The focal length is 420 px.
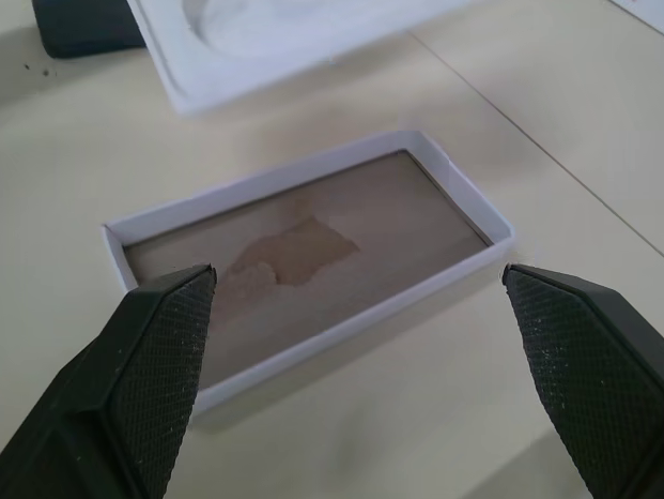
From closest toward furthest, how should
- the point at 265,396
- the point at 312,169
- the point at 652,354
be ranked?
the point at 652,354 → the point at 265,396 → the point at 312,169

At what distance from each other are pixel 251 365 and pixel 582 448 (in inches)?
4.81

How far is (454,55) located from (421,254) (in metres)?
0.193

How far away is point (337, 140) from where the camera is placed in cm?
25.1

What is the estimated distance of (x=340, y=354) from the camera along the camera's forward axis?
17.2 centimetres

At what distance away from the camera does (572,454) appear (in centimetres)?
7.8

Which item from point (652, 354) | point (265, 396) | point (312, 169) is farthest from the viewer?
point (312, 169)

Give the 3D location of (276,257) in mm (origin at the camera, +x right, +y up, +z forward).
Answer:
(-27, -4, 205)

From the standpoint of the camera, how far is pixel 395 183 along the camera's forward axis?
0.241 metres

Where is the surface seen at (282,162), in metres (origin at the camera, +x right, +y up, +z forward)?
(-0.027, 0.048, 0.234)

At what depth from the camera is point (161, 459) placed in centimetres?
7.0

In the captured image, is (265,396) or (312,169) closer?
(265,396)

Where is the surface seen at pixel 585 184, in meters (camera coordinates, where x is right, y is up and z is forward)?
(0.155, 0.040, 0.258)

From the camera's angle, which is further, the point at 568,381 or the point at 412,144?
the point at 412,144

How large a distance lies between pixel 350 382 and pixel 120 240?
0.124 metres

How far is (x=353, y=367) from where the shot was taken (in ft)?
0.558

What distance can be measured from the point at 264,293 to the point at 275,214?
0.047m

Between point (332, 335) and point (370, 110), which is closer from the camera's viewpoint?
point (332, 335)

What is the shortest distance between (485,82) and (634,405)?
11.57 inches

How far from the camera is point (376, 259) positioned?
0.212m

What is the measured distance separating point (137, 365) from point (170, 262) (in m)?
0.141

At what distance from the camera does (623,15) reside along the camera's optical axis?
0.390 meters

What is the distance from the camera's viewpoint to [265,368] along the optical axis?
16.4 centimetres
